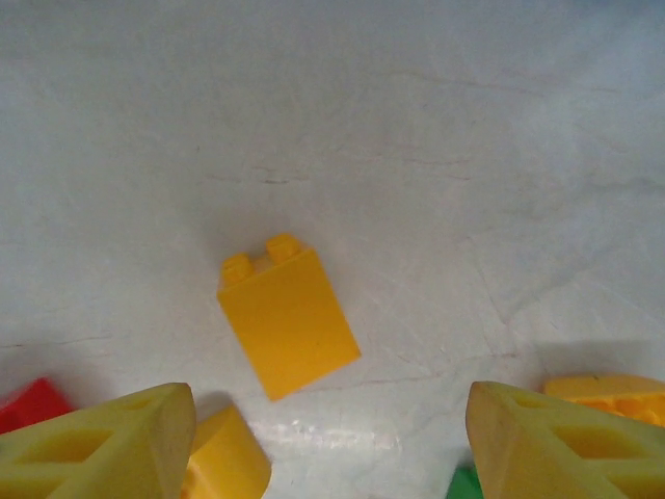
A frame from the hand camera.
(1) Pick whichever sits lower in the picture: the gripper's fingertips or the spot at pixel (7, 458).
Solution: The spot at pixel (7, 458).
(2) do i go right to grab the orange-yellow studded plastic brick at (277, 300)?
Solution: No.
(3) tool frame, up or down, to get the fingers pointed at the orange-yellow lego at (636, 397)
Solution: Down.
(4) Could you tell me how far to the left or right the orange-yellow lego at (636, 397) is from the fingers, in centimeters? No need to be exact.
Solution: Right: 13 centimeters.
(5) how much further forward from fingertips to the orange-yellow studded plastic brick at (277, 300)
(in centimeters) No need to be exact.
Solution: 3 centimeters.
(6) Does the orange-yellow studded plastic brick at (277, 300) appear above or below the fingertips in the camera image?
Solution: Above.
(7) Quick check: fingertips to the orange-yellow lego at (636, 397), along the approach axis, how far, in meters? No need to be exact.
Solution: 0.06 meters.
